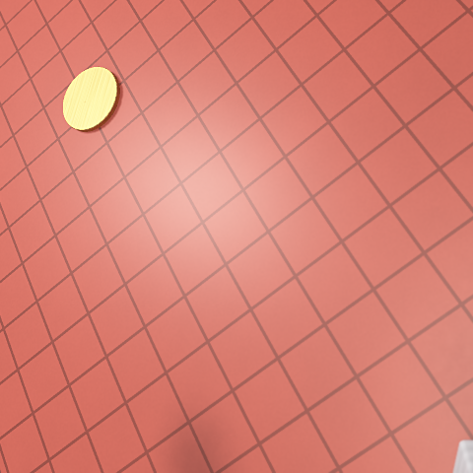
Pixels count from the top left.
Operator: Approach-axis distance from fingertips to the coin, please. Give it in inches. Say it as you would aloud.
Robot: Five inches
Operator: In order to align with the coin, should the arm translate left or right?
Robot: Left
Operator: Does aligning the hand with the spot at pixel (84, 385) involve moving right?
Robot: No
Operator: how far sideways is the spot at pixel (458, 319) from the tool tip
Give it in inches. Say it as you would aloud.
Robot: Two inches to the right
